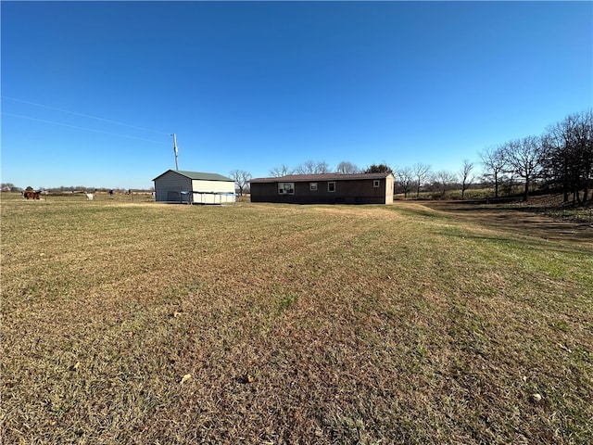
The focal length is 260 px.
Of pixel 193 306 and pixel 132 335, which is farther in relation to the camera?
pixel 193 306

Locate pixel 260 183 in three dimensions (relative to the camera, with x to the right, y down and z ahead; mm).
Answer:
(-4420, -4879, 32062)

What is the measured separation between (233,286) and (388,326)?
2531 mm

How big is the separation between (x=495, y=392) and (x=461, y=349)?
60cm

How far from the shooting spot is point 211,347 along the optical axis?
2789mm

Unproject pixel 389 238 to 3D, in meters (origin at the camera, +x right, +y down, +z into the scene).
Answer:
(3.18, 0.55, 8.84)

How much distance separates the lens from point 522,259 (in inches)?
261

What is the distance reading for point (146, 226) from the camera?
902 cm

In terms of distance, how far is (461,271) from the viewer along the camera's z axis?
18.1 ft

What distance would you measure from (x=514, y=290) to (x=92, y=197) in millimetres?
39221

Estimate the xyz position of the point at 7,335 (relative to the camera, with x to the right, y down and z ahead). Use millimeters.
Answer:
(-3156, 1231, 2830)

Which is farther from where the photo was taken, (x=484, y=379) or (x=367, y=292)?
(x=367, y=292)

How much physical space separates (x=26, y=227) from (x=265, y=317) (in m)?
8.81

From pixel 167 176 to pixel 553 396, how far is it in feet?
96.4

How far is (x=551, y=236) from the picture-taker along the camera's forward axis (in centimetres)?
1161

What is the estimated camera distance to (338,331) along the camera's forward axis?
316 centimetres

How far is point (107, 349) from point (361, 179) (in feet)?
85.8

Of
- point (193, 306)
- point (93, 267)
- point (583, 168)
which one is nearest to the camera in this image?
point (193, 306)

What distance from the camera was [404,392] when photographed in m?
2.23

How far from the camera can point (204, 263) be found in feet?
18.0

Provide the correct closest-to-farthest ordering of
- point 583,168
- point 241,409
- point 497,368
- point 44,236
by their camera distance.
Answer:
point 241,409 → point 497,368 → point 44,236 → point 583,168

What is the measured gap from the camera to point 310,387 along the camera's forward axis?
2.27 metres
